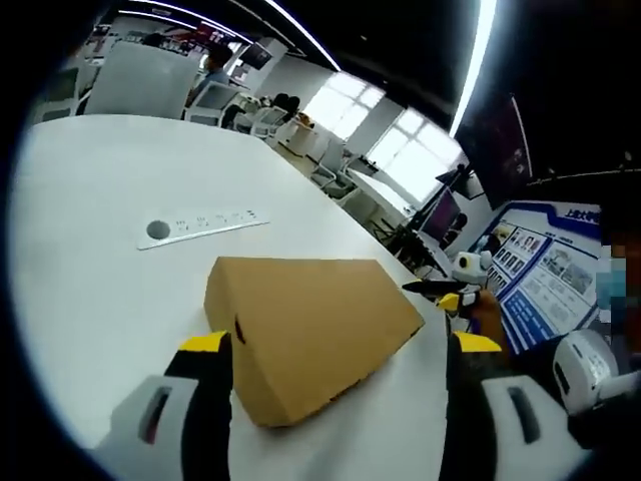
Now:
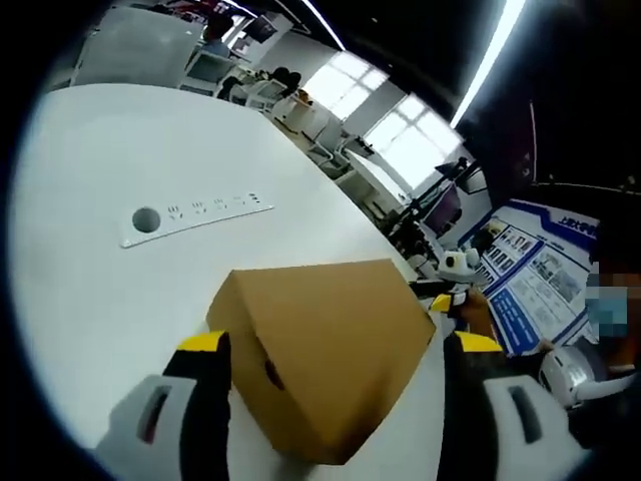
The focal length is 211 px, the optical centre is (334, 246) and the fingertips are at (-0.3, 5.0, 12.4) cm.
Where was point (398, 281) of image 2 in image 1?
[382, 276]
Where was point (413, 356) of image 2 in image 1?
[392, 341]
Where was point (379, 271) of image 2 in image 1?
[363, 268]
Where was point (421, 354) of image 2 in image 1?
[403, 341]
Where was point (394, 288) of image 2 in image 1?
[377, 282]
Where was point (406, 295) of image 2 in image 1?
[390, 289]
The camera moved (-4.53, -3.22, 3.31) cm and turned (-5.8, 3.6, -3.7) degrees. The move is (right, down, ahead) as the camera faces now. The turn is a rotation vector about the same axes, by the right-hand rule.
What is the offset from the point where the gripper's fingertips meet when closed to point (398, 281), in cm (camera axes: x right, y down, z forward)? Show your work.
In image 1: (382, 276)
Lens distortion: small
With the camera's turn undone = (382, 276) rotated by (5.8, -3.6, 3.7) degrees = (367, 257)
Shift in x = 367 - 398 = -31 px
Pixels from centre = 367 - 334 = 33 px
Depth = (focal length * move right - pixels from centre * move ahead) / shift = (211 * (-4.53) - 33 * 3.31) / (-31) = (-955.83 - 109.23) / (-31) = -1065.06 / (-31) = 34.4 cm
Right of the camera ≈ 10.8 cm
Down from the camera ≈ 5.9 cm
Offset = (right, down, depth) - fingertips = (10.8, 5.9, 34.4) - (-0.3, 5.0, 12.4) = (11.1, 0.9, 22.0) cm
Between the fingers? no
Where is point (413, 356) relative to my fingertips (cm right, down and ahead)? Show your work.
In image 1: (392, 341)
Lens distortion: too large to triangulate
Depth by eye ≈ 21.9 cm
Right of the camera ≈ 9.5 cm
Down from the camera ≈ 13.4 cm
Offset = (right, down, depth) - fingertips = (9.5, 13.4, 21.9) - (-0.3, 5.0, 12.4) = (9.8, 8.4, 9.5) cm
Between the fingers? no
